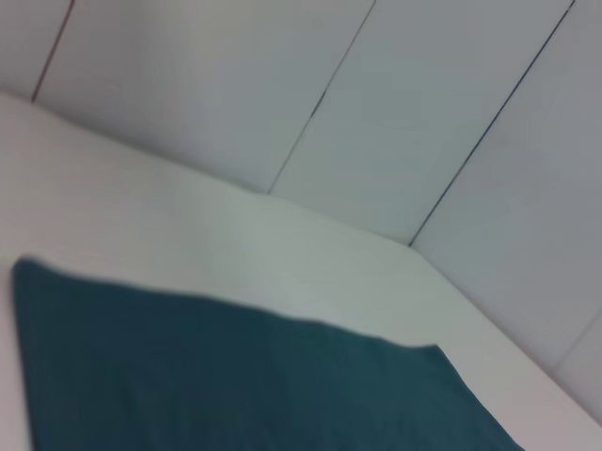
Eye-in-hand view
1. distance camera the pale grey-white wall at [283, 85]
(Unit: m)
around 0.898 m
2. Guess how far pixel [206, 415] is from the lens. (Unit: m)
around 0.415 m
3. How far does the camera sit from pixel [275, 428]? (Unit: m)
around 0.444 m
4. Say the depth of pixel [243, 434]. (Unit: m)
around 0.419 m
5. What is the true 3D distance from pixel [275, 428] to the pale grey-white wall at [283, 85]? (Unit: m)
around 0.593 m
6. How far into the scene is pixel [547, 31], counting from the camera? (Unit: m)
around 1.053 m
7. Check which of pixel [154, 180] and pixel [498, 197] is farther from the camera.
pixel [498, 197]
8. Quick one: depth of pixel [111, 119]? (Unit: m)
around 0.819 m
